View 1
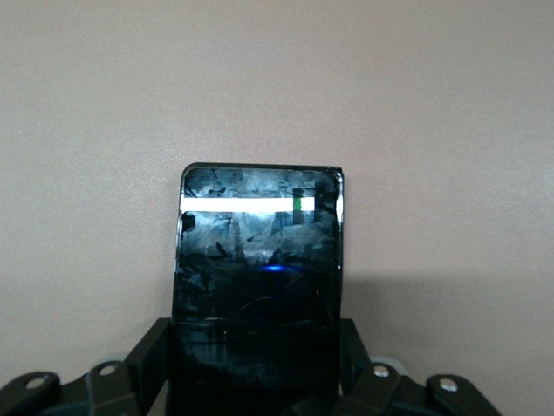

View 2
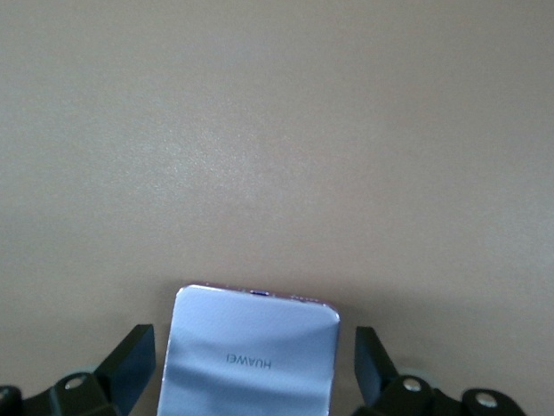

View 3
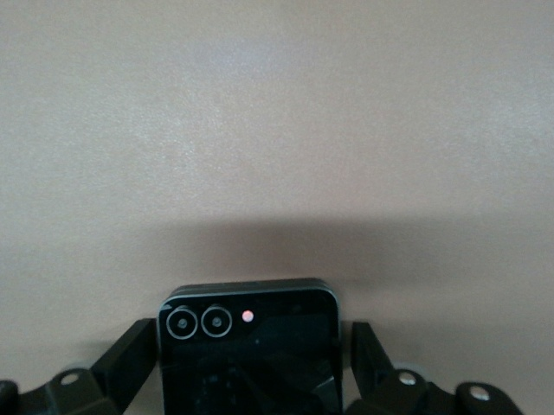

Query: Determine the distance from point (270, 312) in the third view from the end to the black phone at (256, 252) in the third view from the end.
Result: 2.6 centimeters
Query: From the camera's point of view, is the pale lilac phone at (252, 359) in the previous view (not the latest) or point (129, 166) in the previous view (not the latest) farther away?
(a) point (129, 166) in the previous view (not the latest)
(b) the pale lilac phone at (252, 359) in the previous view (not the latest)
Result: a
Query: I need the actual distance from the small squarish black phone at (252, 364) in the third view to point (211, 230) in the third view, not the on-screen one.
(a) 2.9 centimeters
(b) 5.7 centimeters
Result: b
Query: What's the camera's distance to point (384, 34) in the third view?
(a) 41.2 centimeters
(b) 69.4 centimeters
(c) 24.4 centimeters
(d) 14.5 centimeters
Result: d
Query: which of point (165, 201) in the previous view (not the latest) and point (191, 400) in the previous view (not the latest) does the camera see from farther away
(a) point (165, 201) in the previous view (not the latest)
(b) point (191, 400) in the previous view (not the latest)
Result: a
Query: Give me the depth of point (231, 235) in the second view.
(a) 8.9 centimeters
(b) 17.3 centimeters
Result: b
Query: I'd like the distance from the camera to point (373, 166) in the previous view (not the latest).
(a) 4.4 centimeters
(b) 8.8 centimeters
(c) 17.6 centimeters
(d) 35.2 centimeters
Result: c
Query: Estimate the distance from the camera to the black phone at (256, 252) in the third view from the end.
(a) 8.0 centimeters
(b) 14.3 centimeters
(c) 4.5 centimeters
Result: b
